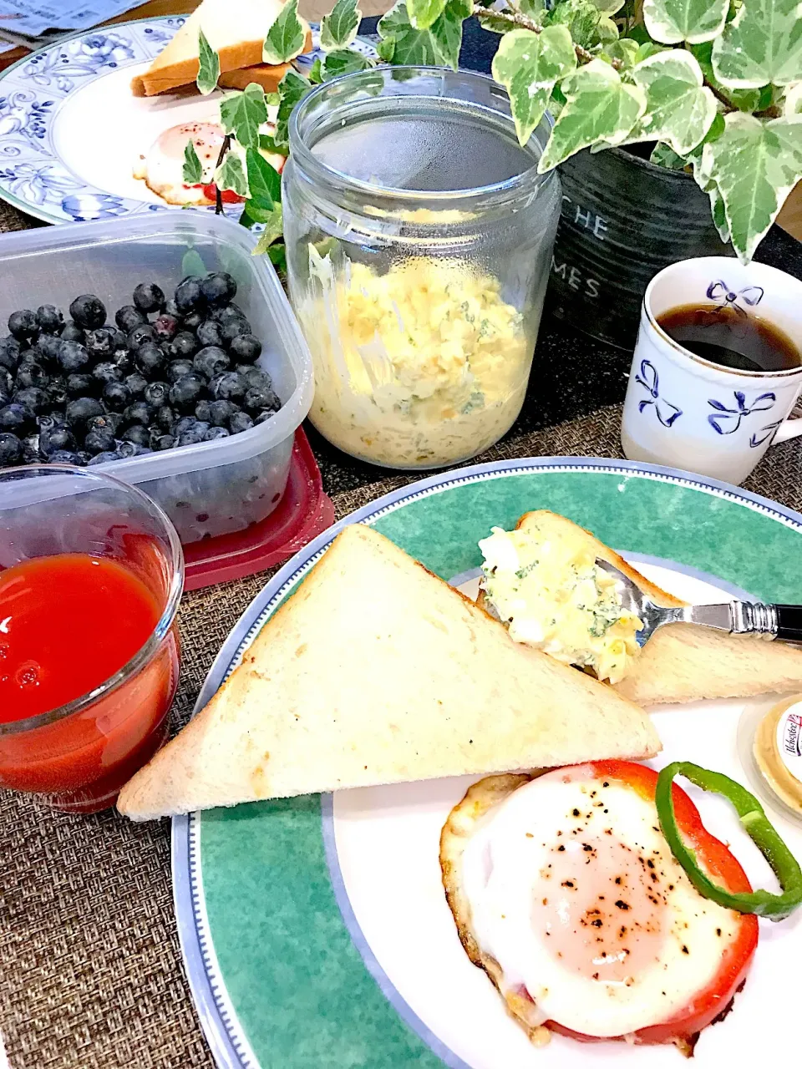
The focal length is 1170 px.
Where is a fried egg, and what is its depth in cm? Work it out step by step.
Pixel: (580, 905)
Edge pixels: (464, 801), (710, 1019)
Apparent span = √((710 − 464)² + (1019 − 801)²) = 329 px
Real span ≈ 9.4 cm
Depth = focal length × real span ÷ apparent span = 1170 × 9.4 ÷ 329 = 33.4 cm
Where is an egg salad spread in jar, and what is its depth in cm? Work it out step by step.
Pixel: (413, 358)
Edge pixels: (297, 309), (520, 405)
Apparent span = √((520 − 297)² + (405 − 309)²) = 243 px
Real span ≈ 8.5 cm
Depth = focal length × real span ÷ apparent span = 1170 × 8.5 ÷ 243 = 40.9 cm
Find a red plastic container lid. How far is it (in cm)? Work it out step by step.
Pixel: (267, 533)
Edge pixels: (184, 588), (321, 481)
Apparent span = √((321 − 184)² + (588 − 481)²) = 174 px
Real span ≈ 6.3 cm
Depth = focal length × real span ÷ apparent span = 1170 × 6.3 ÷ 174 = 42.4 cm
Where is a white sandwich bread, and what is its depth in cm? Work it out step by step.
Pixel: (383, 696)
Edge pixels: (126, 786), (635, 705)
Apparent span = √((635 − 126)² + (786 − 705)²) = 515 px
Real span ≈ 15.4 cm
Depth = focal length × real span ÷ apparent span = 1170 × 15.4 ÷ 515 = 35.0 cm
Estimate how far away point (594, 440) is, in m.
0.46
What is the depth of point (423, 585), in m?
0.37
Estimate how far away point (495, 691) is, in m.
0.35
